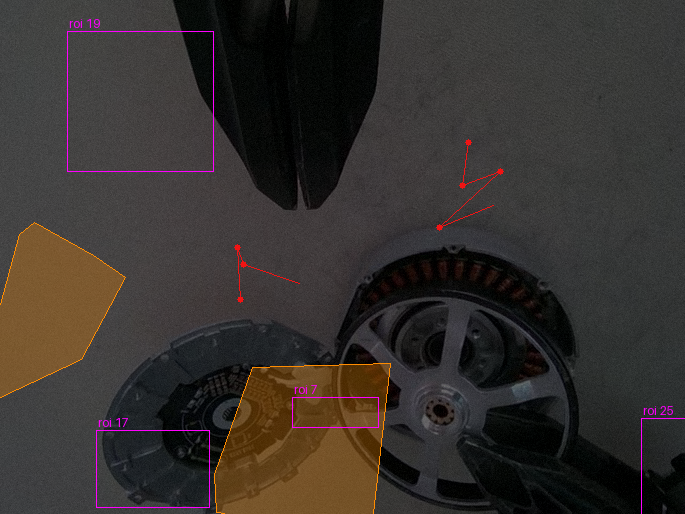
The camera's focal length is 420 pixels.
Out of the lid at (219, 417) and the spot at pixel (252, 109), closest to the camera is the spot at pixel (252, 109).
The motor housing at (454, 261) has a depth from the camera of 15.3 cm.
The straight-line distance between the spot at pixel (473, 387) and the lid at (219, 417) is 9.7 cm.
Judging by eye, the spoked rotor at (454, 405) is 14.6 cm from the camera.
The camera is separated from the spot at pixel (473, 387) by 14.6 cm.
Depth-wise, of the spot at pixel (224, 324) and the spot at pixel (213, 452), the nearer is the spot at pixel (224, 324).
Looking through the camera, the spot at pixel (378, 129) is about 16.1 cm away.
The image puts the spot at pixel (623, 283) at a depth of 16.9 cm.
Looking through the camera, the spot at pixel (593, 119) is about 14.7 cm away.
